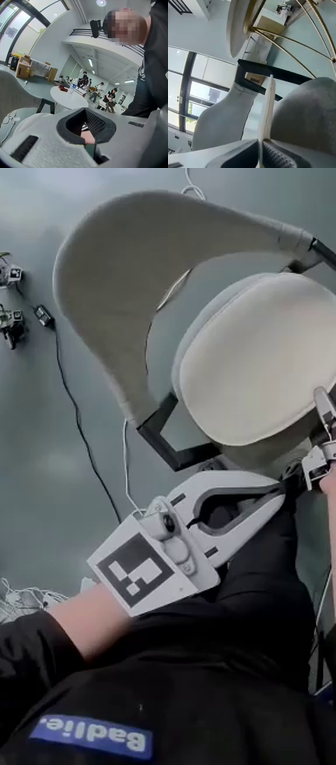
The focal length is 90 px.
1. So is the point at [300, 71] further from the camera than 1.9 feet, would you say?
yes
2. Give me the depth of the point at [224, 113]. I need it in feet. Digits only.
1.2
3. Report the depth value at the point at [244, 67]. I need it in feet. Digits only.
0.8
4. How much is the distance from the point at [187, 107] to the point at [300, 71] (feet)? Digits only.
12.6
